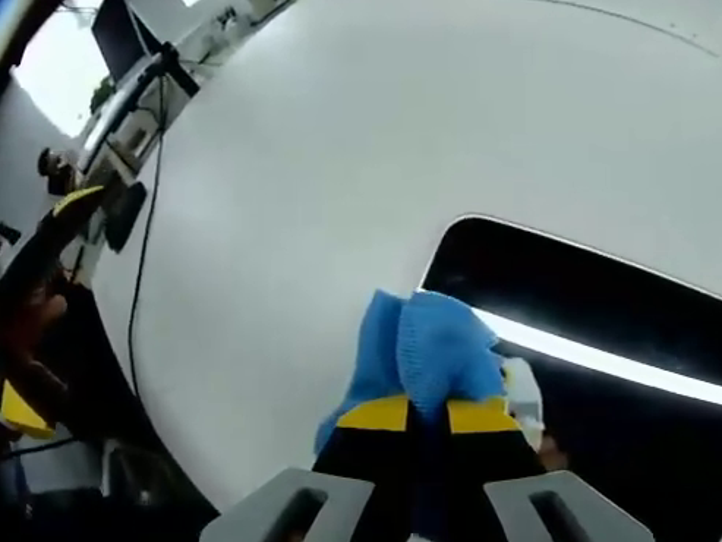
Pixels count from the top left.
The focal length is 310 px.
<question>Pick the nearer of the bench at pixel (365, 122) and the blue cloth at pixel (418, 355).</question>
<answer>The blue cloth</answer>
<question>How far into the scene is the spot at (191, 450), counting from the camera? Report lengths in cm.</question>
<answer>About 18.0 centimetres</answer>
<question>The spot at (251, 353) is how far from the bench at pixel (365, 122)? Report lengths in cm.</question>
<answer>About 17.9 centimetres</answer>
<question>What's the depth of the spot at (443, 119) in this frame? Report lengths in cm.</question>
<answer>About 18.6 centimetres</answer>
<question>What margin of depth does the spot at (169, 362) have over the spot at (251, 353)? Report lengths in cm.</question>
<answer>About 3.4 centimetres</answer>
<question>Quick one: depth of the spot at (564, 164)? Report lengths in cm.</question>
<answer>About 14.1 centimetres</answer>
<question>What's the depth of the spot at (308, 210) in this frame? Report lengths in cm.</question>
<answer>About 20.2 centimetres</answer>
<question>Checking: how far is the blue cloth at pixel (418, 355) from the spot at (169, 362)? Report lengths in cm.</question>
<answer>About 22.0 centimetres</answer>
